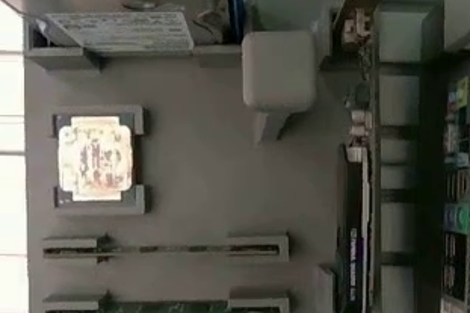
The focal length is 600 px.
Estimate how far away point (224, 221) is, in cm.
36.2
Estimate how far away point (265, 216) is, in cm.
36.2
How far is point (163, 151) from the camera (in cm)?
36.1
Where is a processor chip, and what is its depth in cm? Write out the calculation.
Position in the image: (94, 142)
Edge pixels: (95, 117), (95, 200)
Span in pixels = 200 - 117 = 83 px
Actual span ≈ 4.9 cm
Depth = focal length · actual span / span in pixels = 600 · 4.9 / 83 = 35.4 cm
